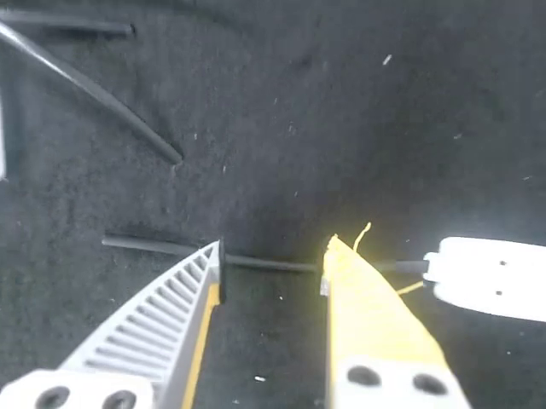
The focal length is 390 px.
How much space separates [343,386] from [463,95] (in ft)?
0.518

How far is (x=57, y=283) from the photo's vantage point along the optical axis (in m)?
0.153

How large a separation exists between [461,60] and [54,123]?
0.182 metres

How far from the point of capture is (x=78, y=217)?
155mm

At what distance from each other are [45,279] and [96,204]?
3.4cm

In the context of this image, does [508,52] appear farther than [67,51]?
Yes

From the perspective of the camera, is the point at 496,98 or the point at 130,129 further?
the point at 496,98

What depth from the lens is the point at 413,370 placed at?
2.94 inches

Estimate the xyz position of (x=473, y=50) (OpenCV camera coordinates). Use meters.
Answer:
(0.099, -0.070, 0.183)

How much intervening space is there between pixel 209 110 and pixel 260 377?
11.4 cm

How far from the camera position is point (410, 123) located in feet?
0.579

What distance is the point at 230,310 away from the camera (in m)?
0.161

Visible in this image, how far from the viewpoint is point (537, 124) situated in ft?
0.603

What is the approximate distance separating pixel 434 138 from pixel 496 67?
4.7 centimetres

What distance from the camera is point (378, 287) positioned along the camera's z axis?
102mm

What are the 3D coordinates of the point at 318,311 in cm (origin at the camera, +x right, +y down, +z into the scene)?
(2.4, 4.8, 16.5)

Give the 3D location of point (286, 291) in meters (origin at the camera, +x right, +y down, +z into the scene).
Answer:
(0.010, 0.039, 0.164)

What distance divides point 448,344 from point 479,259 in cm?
4.1

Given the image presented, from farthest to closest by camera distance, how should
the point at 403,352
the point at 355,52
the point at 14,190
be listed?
the point at 355,52 > the point at 14,190 > the point at 403,352

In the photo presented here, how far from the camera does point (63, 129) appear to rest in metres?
0.157

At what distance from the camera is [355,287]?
0.336ft

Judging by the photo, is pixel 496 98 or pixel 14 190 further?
pixel 496 98

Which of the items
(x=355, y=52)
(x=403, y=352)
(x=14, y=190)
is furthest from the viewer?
(x=355, y=52)
